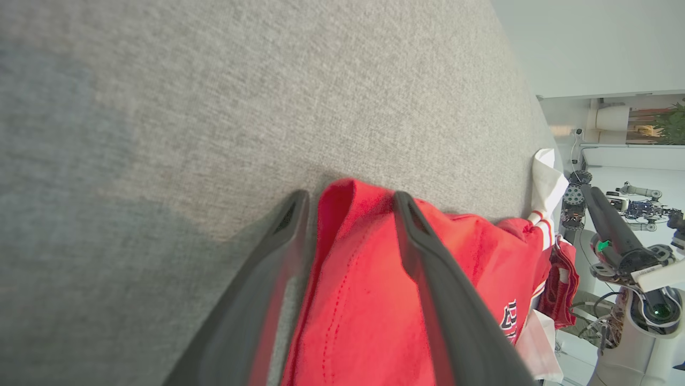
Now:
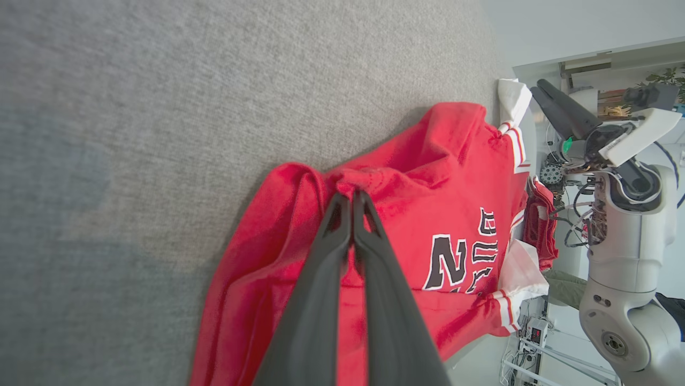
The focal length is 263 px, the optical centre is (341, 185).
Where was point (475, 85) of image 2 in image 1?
[510, 179]
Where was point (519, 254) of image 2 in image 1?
[536, 332]
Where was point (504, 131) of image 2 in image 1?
[535, 222]
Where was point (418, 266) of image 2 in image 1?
out of view
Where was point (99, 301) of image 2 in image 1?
out of view
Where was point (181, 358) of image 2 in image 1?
out of view
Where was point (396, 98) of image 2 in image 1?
hidden
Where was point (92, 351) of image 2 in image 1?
out of view
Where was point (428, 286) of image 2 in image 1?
out of view
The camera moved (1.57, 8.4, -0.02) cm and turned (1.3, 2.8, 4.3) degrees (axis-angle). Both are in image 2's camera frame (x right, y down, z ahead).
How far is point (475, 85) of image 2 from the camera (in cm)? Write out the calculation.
Same point in image 1: (510, 179)
Lens distortion: small
With the camera's turn undone = (510, 179) rotated by (-1.3, -2.8, -4.3) degrees = (492, 173)
Disparity in y = 173 - 85 = 88 px
Pixels from centre = 173 - 185 = -12 px
Depth = (focal length × move down - pixels from centre × move ahead) / disparity = (263 × 8.4 - (-12) × (-0.02)) / 88 = (2209.2 - 0.24) / 88 = 2208.96 / 88 = 25.1 cm
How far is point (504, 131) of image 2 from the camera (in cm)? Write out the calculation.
Same point in image 1: (535, 222)
Lens distortion: small
With the camera's turn undone = (535, 222) rotated by (-1.3, -2.8, -4.3) degrees = (519, 213)
Disparity in y = 213 - 131 = 82 px
Pixels from centre = 213 - 185 = 28 px
Depth = (focal length × move down - pixels from centre × move ahead) / disparity = (263 × 8.4 - 28 × (-0.02)) / 82 = (2209.2 - (-0.56)) / 82 = 2209.76 / 82 = 26.9 cm
